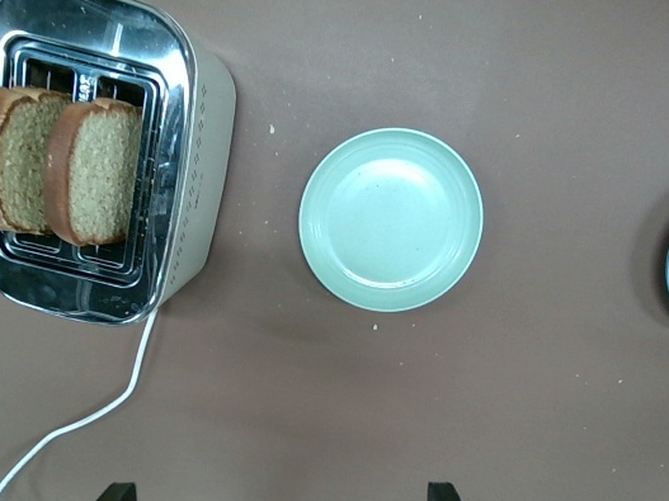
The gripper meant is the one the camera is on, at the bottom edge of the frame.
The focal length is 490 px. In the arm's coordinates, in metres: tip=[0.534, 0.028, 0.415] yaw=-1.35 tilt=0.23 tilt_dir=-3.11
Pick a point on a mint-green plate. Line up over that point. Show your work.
Mint-green plate: pixel (391, 209)
Going straight down, the gripper lands at: (321, 248)
Error right in the image ≈ 0.078 m
Error up in the image ≈ 0.041 m
Image right, in the arm's axes = (cos(yaw), sin(yaw)) = (cos(-1.35), sin(-1.35)) = (0.219, -0.976)
Image up, in the arm's axes = (-sin(yaw), cos(yaw)) = (0.976, 0.219)
Move = error right * image right + error up * image up = 0.078 * (0.219, -0.976) + 0.041 * (0.976, 0.219) = (0.057, -0.067) m
New position = tip + move = (0.534, 0.028) + (0.057, -0.067) = (0.591, -0.039) m
Distance to move = sqrt(0.057^2 + (-0.067)^2) = 0.088 m
Lined up already (within 0.02 m)? 0.088 >= 0.02, so no
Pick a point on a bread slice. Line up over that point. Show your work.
Bread slice: pixel (89, 182)
Going straight down, the gripper lands at: (321, 248)
Error right in the image ≈ -0.157 m
Error up in the image ≈ 0.090 m
Image right, in the arm's axes = (cos(yaw), sin(yaw)) = (cos(-1.35), sin(-1.35)) = (0.219, -0.976)
Image up, in the arm's axes = (-sin(yaw), cos(yaw)) = (0.976, 0.219)
Move = error right * image right + error up * image up = -0.157 * (0.219, -0.976) + 0.090 * (0.976, 0.219) = (0.053, 0.173) m
New position = tip + move = (0.534, 0.028) + (0.053, 0.173) = (0.587, 0.201) m
Distance to move = sqrt(0.053^2 + 0.173^2) = 0.181 m
Lined up already (within 0.02 m)? 0.181 >= 0.02, so no
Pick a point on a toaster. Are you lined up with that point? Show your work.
Toaster: pixel (121, 48)
Going straight down, the gripper lands at: (321, 248)
Error right in the image ≈ -0.133 m
Error up in the image ≈ 0.178 m
Image right, in the arm's axes = (cos(yaw), sin(yaw)) = (cos(-1.35), sin(-1.35)) = (0.219, -0.976)
Image up, in the arm's axes = (-sin(yaw), cos(yaw)) = (0.976, 0.219)
Move = error right * image right + error up * image up = -0.133 * (0.219, -0.976) + 0.178 * (0.976, 0.219) = (0.145, 0.169) m
New position = tip + move = (0.534, 0.028) + (0.145, 0.169) = (0.679, 0.197) m
Distance to move = sqrt(0.145^2 + 0.169^2) = 0.223 m
Lined up (within 0.02 m)? 0.223 >= 0.02, so no
